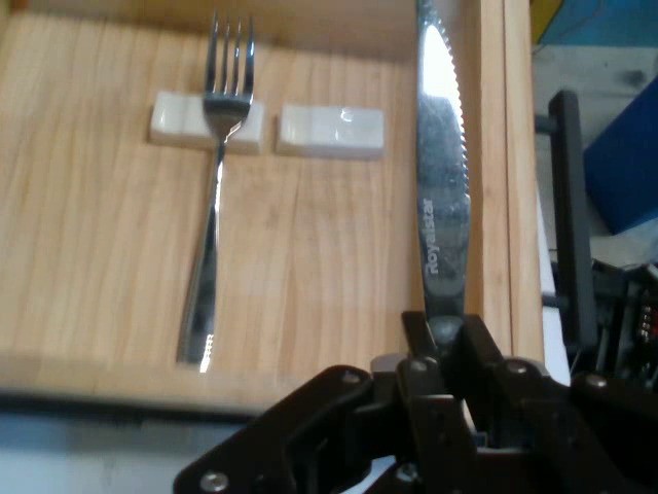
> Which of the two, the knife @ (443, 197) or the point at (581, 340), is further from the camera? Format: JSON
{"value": "point at (581, 340)"}
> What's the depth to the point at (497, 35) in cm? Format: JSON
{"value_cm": 39.5}
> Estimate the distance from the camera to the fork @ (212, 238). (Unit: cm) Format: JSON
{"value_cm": 41.1}
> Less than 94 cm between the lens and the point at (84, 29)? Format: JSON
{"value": true}
